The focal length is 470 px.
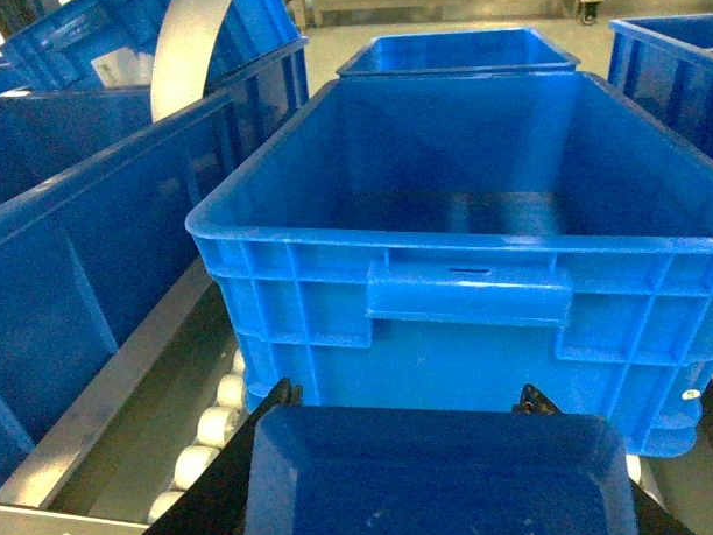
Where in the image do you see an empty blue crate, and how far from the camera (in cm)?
(466, 290), 22.9 cm

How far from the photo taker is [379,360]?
28.7 cm

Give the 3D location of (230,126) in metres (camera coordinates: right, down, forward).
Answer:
(-0.165, -0.185, 0.626)

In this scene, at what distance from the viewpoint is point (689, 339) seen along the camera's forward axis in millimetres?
236

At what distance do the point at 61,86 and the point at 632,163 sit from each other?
2.435 ft

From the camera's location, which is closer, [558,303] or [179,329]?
[558,303]

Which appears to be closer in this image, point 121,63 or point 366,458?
point 366,458

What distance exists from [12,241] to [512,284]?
0.304m

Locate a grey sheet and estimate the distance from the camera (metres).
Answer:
[188, 44], 0.555 metres

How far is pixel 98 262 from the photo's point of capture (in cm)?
38.3

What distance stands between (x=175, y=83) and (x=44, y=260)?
316mm

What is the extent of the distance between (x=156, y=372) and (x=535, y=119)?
508 millimetres

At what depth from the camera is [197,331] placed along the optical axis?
443mm

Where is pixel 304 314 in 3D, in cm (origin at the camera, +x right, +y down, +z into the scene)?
(-3.0, 2.7, 27.0)

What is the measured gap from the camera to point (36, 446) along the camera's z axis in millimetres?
322

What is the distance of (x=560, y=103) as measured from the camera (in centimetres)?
56.4

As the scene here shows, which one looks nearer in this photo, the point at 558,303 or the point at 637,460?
the point at 558,303

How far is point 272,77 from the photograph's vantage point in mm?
816

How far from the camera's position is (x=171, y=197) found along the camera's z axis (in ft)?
1.609
